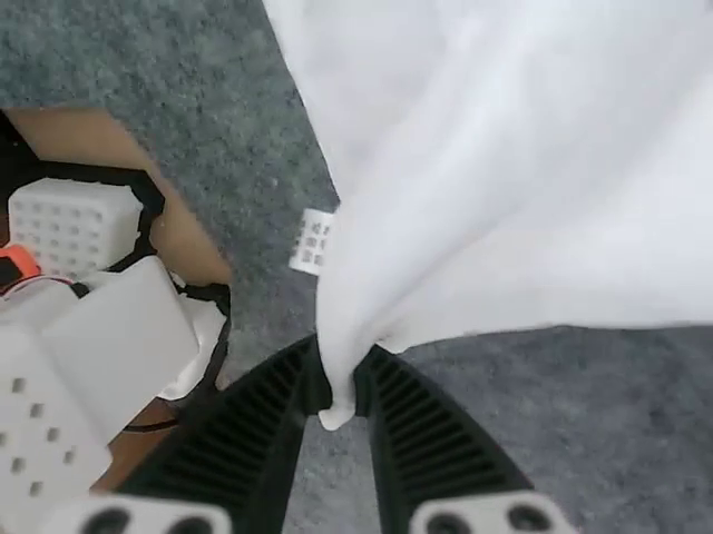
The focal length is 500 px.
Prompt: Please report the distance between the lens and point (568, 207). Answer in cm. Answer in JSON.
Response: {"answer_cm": 12.2}

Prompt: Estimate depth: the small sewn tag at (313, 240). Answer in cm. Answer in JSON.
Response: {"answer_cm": 17.1}

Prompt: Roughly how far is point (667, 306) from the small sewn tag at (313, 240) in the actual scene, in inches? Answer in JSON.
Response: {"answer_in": 4.2}

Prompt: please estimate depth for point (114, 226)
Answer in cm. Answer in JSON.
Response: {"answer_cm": 19.0}

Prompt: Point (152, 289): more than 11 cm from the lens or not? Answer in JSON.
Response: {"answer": true}

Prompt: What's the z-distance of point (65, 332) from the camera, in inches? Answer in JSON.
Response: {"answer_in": 5.4}

